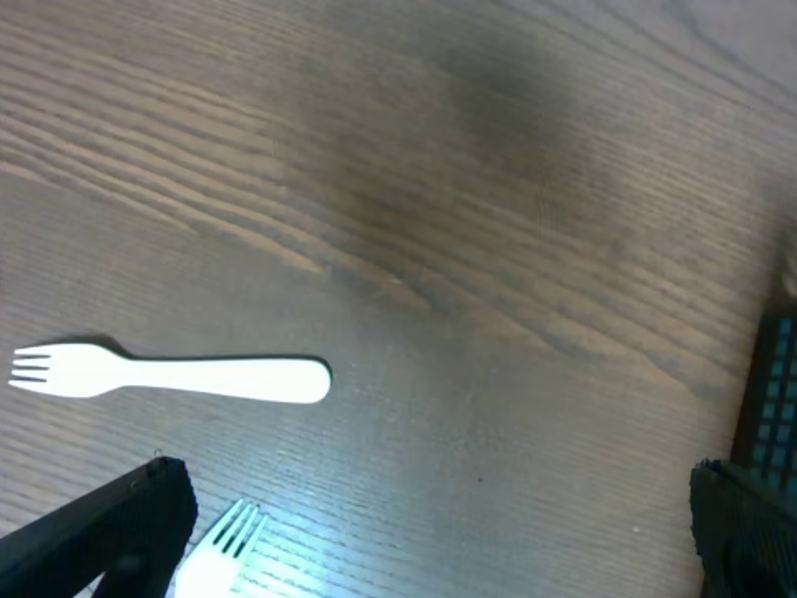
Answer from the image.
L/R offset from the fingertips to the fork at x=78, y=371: left 18 centimetres
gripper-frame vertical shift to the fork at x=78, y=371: down 8 centimetres
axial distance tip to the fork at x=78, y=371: 16 centimetres
